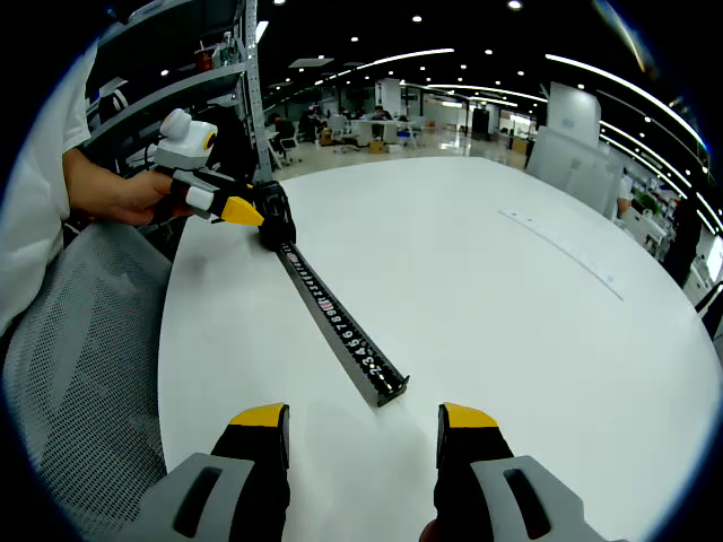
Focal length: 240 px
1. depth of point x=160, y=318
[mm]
249 mm
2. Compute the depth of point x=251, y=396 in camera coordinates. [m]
0.157 m
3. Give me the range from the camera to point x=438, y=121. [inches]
181.6 in
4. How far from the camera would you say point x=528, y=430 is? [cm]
12.0 cm
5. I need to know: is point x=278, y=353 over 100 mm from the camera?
yes
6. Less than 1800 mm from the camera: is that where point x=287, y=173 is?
no
